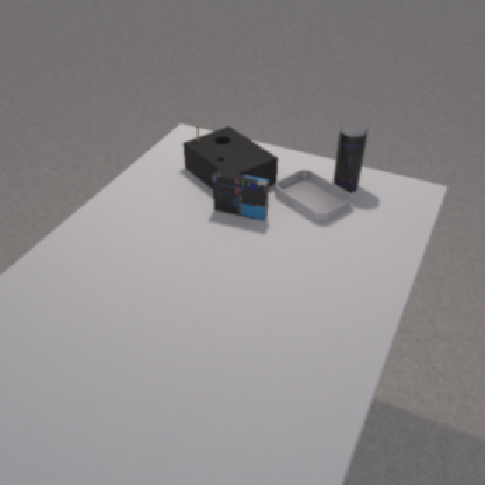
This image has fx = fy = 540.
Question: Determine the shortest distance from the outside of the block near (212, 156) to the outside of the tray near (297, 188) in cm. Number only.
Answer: 2

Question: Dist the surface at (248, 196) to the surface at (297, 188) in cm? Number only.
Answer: 15

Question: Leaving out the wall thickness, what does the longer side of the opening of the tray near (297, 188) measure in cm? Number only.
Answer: 13

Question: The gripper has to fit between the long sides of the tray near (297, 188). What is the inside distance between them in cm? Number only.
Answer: 9

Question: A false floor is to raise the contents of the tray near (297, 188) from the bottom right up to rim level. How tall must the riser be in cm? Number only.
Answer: 2

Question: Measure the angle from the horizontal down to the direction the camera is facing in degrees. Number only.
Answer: 39

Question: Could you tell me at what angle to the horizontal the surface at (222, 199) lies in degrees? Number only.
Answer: 90

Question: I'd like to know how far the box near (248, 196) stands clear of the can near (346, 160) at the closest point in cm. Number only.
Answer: 16

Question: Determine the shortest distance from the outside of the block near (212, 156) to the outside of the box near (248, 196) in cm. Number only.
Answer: 1

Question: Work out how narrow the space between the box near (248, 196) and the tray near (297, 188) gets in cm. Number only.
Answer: 5

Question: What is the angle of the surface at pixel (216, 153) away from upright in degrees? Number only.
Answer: 89

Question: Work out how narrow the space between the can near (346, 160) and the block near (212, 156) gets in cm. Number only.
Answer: 11

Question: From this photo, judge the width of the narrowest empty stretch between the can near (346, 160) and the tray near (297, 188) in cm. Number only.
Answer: 1

